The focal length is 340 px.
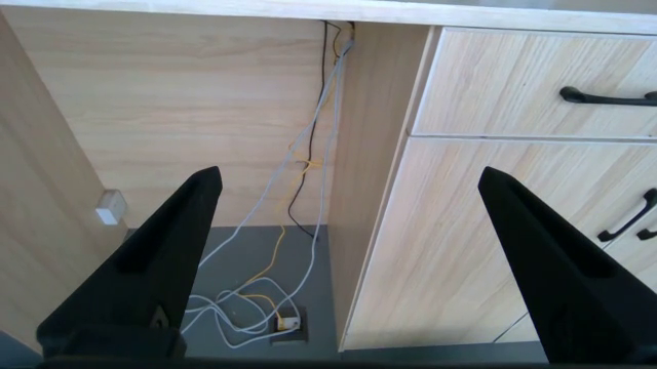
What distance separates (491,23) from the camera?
29.8 cm

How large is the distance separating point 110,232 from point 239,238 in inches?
16.11

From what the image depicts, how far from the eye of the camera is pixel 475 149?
1.339ft

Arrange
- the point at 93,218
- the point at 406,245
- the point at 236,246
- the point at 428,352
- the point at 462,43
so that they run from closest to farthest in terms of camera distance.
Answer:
1. the point at 462,43
2. the point at 406,245
3. the point at 428,352
4. the point at 93,218
5. the point at 236,246

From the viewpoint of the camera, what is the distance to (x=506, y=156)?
41.9 cm

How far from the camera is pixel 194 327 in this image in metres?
1.073

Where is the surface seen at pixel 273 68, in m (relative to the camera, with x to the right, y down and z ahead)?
(-0.137, -0.320, 0.848)

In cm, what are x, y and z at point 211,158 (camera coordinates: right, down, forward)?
(-35.6, -12.1, 105.2)

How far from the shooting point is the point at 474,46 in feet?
1.035

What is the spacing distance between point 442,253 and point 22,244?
91.7 cm

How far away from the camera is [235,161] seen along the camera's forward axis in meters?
1.064

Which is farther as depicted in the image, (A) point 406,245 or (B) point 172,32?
(B) point 172,32

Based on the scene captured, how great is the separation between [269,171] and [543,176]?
801 mm

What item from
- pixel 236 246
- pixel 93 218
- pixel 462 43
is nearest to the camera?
pixel 462 43

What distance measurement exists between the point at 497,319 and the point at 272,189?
740mm

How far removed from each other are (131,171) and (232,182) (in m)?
0.307

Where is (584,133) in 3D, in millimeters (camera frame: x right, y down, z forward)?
(293, -75, 399)

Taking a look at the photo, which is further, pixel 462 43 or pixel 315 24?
pixel 315 24

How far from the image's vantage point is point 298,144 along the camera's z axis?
102.4 cm

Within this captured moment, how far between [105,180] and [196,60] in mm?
554

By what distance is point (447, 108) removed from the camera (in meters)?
0.365

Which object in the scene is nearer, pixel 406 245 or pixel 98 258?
pixel 406 245

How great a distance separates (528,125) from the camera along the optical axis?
387mm
